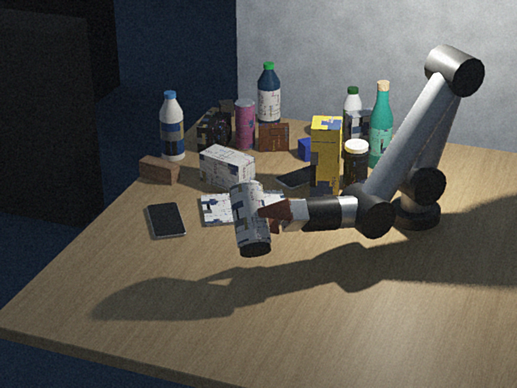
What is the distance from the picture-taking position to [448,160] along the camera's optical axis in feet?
8.463

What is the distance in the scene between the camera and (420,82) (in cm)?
286.8

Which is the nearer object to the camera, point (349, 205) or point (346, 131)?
point (349, 205)

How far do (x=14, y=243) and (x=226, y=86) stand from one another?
1.699 metres

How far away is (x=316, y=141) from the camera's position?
233.1cm

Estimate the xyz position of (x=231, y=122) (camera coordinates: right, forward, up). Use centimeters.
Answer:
(-7.4, 268.5, 19.5)

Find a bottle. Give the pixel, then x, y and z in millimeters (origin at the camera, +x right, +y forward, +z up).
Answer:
(171, 128), at (-225, 2546, 168)

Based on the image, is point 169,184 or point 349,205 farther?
point 169,184

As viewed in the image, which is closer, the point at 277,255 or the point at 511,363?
the point at 511,363

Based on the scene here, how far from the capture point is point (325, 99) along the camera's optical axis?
3006 millimetres

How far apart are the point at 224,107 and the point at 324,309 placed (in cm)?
97.0

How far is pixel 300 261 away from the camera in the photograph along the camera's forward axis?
7.088 feet

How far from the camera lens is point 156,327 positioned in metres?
1.954

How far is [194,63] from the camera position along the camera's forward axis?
5.362 metres

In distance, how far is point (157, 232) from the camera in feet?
7.409

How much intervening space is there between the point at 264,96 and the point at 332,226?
731mm

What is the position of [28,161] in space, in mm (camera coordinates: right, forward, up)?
(-881, 3775, 125)

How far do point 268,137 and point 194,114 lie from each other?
7.222 ft
